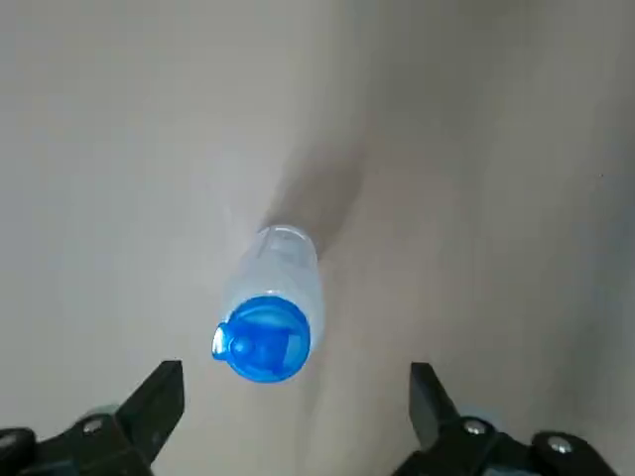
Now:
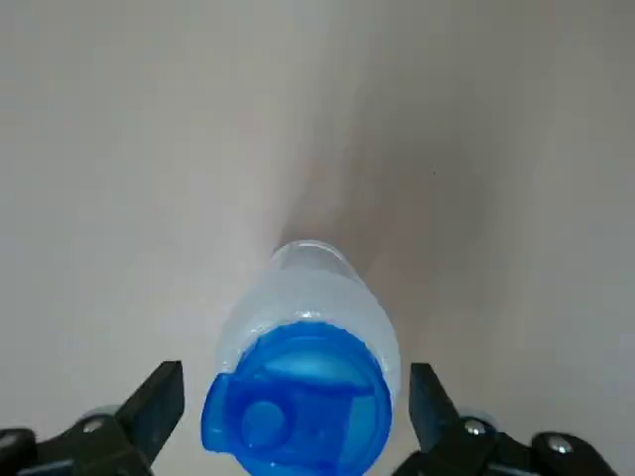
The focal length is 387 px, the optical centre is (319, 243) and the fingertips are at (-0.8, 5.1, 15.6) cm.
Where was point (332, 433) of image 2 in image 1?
[278, 350]
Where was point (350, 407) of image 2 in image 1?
[288, 339]
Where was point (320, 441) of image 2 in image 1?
[272, 354]
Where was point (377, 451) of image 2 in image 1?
[302, 361]
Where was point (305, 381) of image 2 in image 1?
[265, 326]
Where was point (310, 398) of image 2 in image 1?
[267, 334]
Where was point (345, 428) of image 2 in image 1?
[285, 348]
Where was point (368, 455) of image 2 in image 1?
[297, 362]
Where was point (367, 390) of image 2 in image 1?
[297, 331]
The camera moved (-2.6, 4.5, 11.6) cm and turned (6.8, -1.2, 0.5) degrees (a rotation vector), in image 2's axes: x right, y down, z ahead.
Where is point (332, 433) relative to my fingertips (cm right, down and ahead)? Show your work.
In image 1: (278, 350)
Lens distortion: small
Corrected for the turn = (278, 350) rotated by (-6.8, 1.2, -0.5) degrees = (286, 401)
Shift in x = 286 − 332 = -46 px
Pixels from centre = 286 − 319 = -33 px
Depth = (focal length × move right − pixels from centre × move ahead) / shift = (387 × (-2.6) − (-33) × 11.6) / (-46) = (-1006.2 − (-382.8)) / (-46) = -623.4 / (-46) = 13.6 cm
Right of the camera = (x − centre x) × depth / focal length = (332 − 319) × 13.6 / 387 = 0.5 cm
Down from the camera = (y − centre y) × depth / focal length = (433 − 243) × 13.6 / 387 = 6.7 cm
Offset = (right, down, depth) − fingertips = (0.5, 6.7, 13.6) − (-0.8, 5.1, 15.6) = (1.3, 1.6, -2.0) cm
Is that point where the fingertips would close? maybe
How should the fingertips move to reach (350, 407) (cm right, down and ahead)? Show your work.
In image 1: (288, 339)
Lens distortion: small
Corrected for the turn = (288, 339) rotated by (-6.8, 1.2, -0.5) degrees = (296, 390)
Shift in x = 296 − 350 = -54 px
Pixels from centre = 296 − 319 = -23 px
Depth = (focal length × move right − pixels from centre × move ahead) / shift = (387 × (-2.6) − (-23) × 11.6) / (-54) = (-1006.2 − (-266.8)) / (-54) = -739.4 / (-54) = 13.7 cm
Right of the camera = (x − centre x) × depth / focal length = (350 − 319) × 13.7 / 387 = 1.1 cm
Down from the camera = (y − centre y) × depth / focal length = (407 − 243) × 13.7 / 387 = 5.8 cm
Offset = (right, down, depth) − fingertips = (1.1, 5.8, 13.7) − (-0.8, 5.1, 15.6) = (1.9, 0.7, -1.9) cm
Is that point where the fingertips would close? yes
